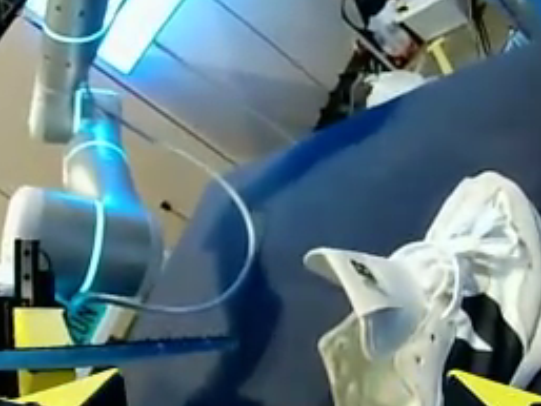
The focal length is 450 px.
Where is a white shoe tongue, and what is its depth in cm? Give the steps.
Position in the image: (386, 299)
Endpoints: (344, 250), (405, 339)
Apparent size = √((405 - 344)² + (339 - 250)²) = 108 px
Real size ≈ 5.5 cm
Distance = focal length · real size / apparent size = 450 · 5.5 / 108 = 22.9 cm
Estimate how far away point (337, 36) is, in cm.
287.3
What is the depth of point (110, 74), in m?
2.090
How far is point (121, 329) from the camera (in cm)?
184.3
